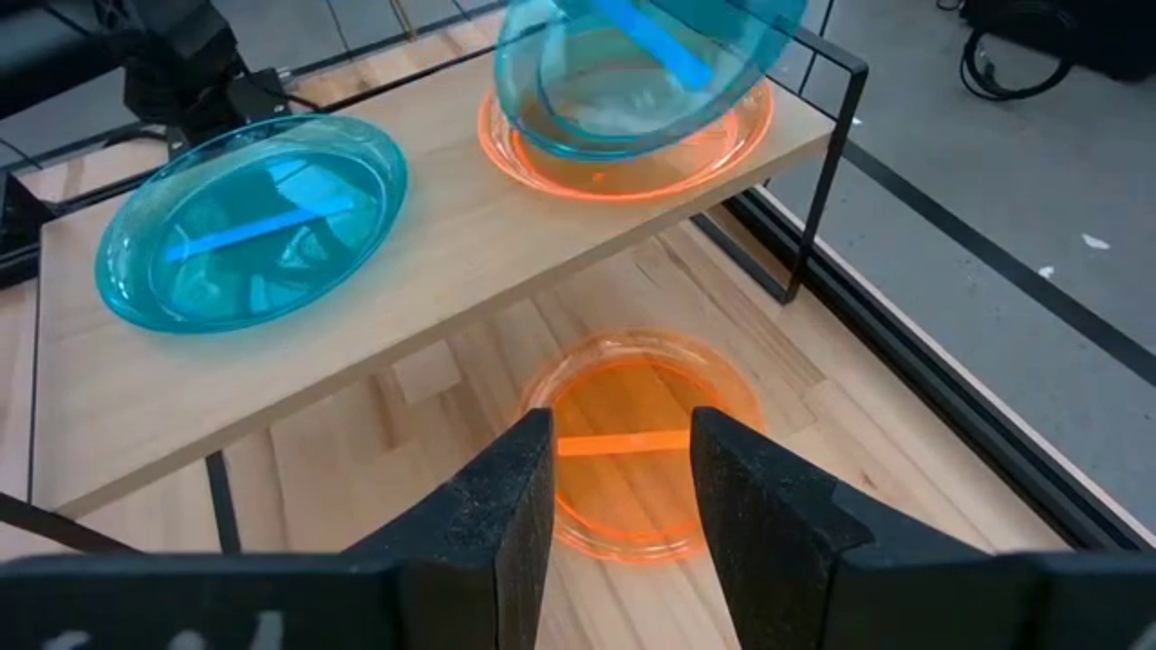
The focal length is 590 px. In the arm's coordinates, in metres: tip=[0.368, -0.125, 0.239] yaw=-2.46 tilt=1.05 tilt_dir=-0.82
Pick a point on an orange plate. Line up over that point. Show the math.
Orange plate: pixel (647, 177)
Going straight down, the gripper lands: below the picture
Error right in the picture ≈ 0.015 m
Error up in the picture ≈ 0.194 m
Picture right, in the arm's axes = (cos(yaw), sin(yaw)) = (cos(-2.46), sin(-2.46)) = (-0.777, -0.630)
Picture up, in the arm's axes = (-sin(yaw), cos(yaw)) = (0.630, -0.777)
Move = error right × picture right + error up × picture up = 0.015 × (-0.777, -0.630) + 0.194 × (0.630, -0.777) = (0.111, -0.160) m
Goal = tip + move = (0.368, -0.125) + (0.111, -0.160) = (0.479, -0.285) m
Length of the move = √(0.111² + (-0.160)²) = 0.195 m
Lined up before the move (within 0.02 m)? 0.195 ≥ 0.02, so no
